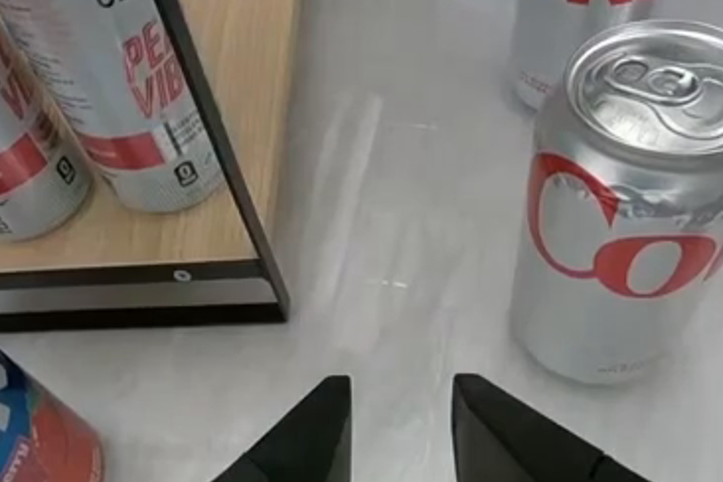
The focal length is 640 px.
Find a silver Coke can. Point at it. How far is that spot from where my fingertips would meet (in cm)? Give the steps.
Where the fingertips would meet: pixel (396, 401), depth ≈ 11.0 cm
Silver Coke can: pixel (658, 133), depth ≈ 16.0 cm
Ahead = object depth − fingertip depth = 16.0 − 11.0 = 5.0 cm
Right of the fingertips ≈ 7.1 cm
Down from the fingertips ≈ -5.8 cm
Total distance = √(ahead² + right² + down²) = √(5.0² + 7.1² + (-5.8)²) = 10.4 cm
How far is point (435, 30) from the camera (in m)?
0.389
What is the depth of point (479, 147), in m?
0.330
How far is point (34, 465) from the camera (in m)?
0.202
